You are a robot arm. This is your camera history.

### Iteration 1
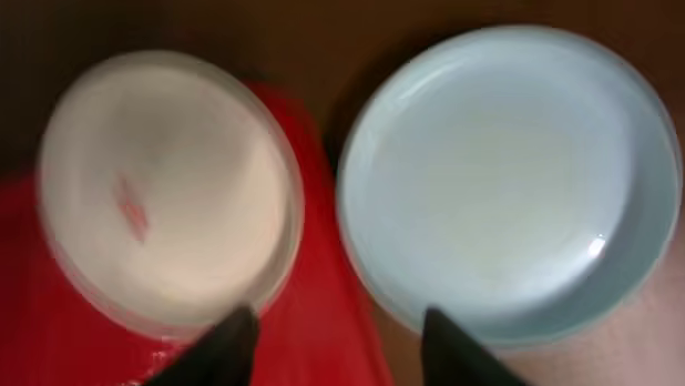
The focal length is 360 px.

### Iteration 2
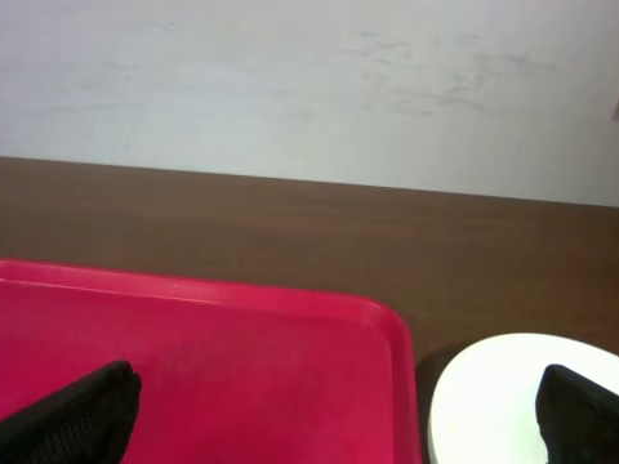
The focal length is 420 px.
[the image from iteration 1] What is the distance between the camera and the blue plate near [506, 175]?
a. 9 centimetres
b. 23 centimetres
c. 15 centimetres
b
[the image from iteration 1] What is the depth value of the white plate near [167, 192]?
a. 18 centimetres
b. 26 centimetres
b
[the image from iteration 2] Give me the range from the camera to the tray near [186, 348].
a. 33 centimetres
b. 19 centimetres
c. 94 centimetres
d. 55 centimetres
a
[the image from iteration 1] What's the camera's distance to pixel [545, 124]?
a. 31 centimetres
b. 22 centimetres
b
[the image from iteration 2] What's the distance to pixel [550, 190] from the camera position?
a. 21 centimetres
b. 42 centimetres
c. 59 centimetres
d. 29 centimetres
c
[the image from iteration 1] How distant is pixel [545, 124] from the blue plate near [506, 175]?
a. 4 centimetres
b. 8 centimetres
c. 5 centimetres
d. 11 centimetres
a
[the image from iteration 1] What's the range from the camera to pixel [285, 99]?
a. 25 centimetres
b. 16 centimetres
a
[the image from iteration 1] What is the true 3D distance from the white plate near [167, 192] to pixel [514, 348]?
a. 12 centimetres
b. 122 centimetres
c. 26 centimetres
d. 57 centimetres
c
